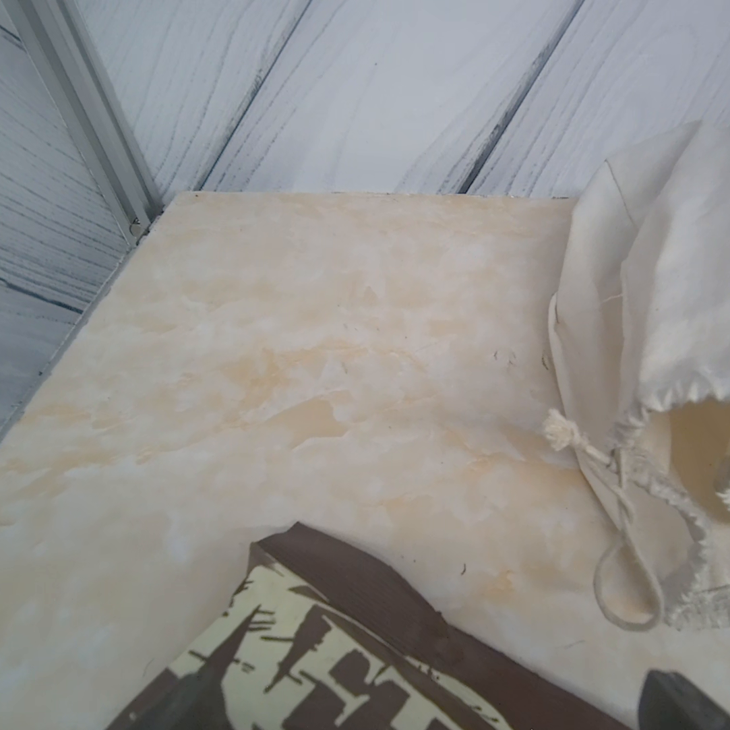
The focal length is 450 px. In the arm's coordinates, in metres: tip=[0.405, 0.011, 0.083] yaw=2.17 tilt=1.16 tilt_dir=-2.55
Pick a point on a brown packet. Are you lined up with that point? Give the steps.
Brown packet: at (370, 707)
Spot straight below the gripper: (417, 715)
Offset right in the picture ≈ -0.012 m
Offset up in the picture ≈ 0.001 m
Picture right, in the arm's axes = (cos(yaw), sin(yaw)) = (cos(2.17), sin(2.17)) = (-0.564, 0.826)
Picture up, in the arm's axes = (-sin(yaw), cos(yaw)) = (-0.826, -0.564)
Move = offset right × picture right + offset up × picture up = -0.012 × (-0.564, 0.826) + 0.001 × (-0.826, -0.564) = (0.006, -0.010) m
New position = tip + move = (0.405, 0.011) + (0.006, -0.010) = (0.411, 0.001) m
Distance to move = √(0.006² + (-0.010)²) = 0.012 m
Lined up (within 0.02 m)? 0.012 < 0.02, so yes
